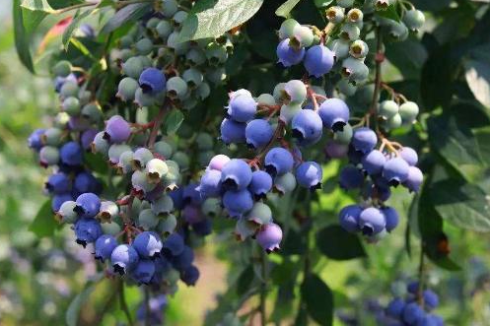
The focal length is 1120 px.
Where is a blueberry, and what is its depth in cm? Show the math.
Location: (307, 127)
Opposite edges: (305, 109), (309, 144)
Span in the image = sqrt((309 - 305)^2 + (144 - 109)^2) = 35 px
True span ≈ 1.6 cm
Depth = focal length * true span / span in the image = 1120 * 1.6 / 35 = 51.2 cm
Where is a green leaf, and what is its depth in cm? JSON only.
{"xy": [221, 12], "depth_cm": 53.7}
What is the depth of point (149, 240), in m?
0.548
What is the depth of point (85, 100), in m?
0.639
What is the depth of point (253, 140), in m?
0.508
